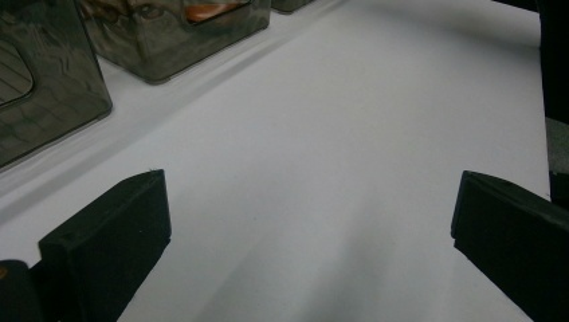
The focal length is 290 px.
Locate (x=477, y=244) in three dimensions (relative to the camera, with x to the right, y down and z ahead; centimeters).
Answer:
(4.7, 2.0, 7.0)

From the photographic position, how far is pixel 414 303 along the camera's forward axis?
0.425ft

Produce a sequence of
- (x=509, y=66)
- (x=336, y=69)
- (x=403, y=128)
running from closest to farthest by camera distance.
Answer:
(x=403, y=128) → (x=336, y=69) → (x=509, y=66)

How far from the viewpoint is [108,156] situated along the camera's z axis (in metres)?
0.16

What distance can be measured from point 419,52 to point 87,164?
30.5cm

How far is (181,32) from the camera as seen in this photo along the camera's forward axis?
0.671ft

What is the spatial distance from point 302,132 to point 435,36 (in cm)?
24.2

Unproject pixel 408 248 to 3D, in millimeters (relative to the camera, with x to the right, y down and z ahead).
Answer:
(63, 45, 148)

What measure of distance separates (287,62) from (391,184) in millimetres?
142

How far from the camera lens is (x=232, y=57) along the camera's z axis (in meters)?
0.25

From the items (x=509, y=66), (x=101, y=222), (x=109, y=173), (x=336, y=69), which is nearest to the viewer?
(x=101, y=222)

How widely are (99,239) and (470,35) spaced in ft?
1.38

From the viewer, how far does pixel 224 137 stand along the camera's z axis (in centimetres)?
18.5

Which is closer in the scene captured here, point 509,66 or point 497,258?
point 497,258

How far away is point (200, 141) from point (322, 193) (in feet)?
0.27

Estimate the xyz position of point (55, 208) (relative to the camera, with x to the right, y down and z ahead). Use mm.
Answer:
(-110, 23, 139)

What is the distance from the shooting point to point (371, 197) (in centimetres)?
16.7

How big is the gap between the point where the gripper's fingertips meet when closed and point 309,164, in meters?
0.07

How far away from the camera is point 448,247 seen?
0.494 ft

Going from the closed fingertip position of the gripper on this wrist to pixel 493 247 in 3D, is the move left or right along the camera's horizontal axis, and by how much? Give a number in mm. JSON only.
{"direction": "right", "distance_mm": 38}

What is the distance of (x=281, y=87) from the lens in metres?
0.23

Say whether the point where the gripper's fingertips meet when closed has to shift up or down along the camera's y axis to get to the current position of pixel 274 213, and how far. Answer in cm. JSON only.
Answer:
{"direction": "down", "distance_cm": 2.0}

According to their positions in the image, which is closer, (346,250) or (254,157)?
(346,250)

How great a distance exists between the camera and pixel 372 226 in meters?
0.15

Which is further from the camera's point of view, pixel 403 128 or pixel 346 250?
pixel 403 128

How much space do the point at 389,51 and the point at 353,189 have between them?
0.620 ft

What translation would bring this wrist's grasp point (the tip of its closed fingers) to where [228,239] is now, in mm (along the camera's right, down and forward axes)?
(-36, 30, 26)
